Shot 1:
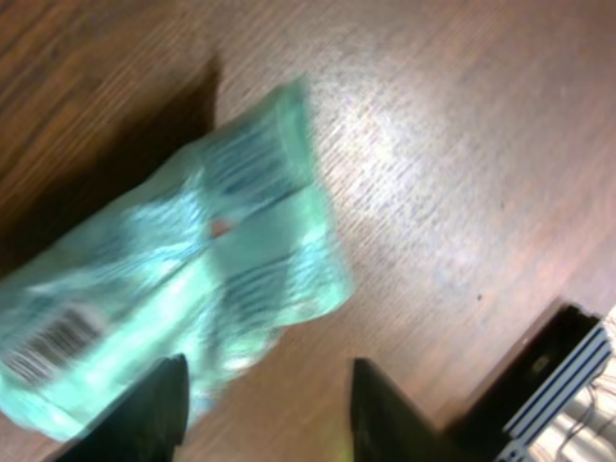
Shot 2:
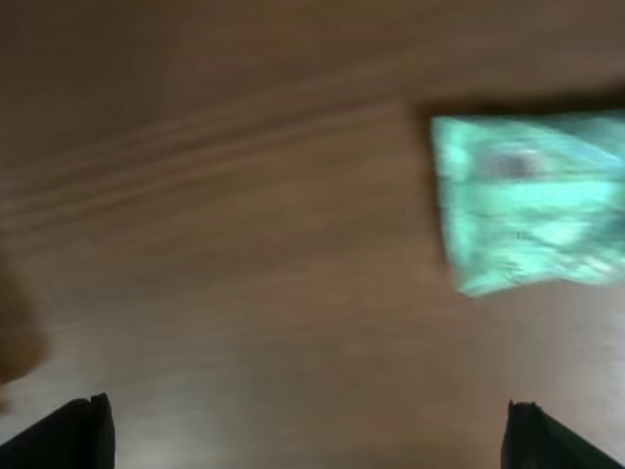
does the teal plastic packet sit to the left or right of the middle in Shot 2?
Right
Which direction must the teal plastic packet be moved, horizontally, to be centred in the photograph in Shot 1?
Right
